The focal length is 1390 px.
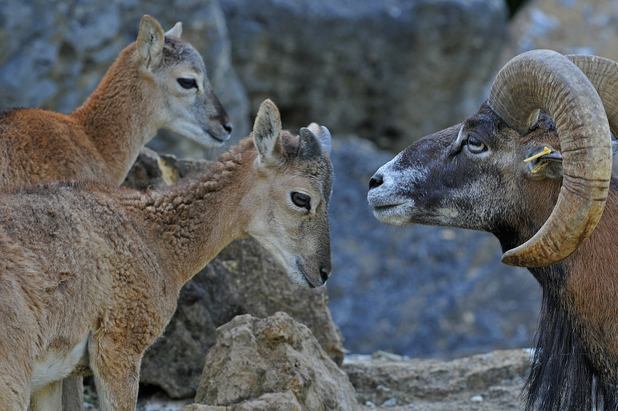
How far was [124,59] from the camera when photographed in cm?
1714

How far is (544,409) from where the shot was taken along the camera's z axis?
11891mm

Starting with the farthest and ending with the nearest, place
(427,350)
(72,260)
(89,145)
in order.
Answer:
1. (427,350)
2. (89,145)
3. (72,260)

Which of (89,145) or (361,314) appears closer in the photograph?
(89,145)

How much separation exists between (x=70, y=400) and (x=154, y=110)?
4801 millimetres

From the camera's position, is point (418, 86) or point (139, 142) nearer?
point (139, 142)

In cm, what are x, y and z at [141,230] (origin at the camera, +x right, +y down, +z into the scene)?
(-139, 21, 1155)

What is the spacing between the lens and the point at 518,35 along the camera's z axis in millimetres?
50531

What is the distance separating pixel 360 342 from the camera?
28.9 m

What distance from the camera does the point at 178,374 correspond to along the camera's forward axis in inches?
579

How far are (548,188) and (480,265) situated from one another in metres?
19.0

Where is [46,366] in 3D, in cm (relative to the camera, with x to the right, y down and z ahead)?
(-192, 118, 1017)

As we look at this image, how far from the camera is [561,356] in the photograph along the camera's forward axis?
1162 cm

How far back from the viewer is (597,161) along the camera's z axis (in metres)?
9.72

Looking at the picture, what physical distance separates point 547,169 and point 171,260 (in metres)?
3.24

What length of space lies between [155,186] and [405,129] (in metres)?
27.6

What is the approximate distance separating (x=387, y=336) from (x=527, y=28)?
81.3 feet

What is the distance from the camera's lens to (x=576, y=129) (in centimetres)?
1001

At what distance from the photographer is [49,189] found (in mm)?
11031

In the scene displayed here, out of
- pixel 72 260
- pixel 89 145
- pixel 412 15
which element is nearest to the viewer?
pixel 72 260

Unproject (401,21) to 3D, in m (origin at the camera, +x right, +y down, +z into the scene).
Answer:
(2.74, -5.44, 41.09)

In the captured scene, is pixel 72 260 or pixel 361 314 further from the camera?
pixel 361 314

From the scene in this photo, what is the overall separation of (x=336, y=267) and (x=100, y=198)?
20233 mm
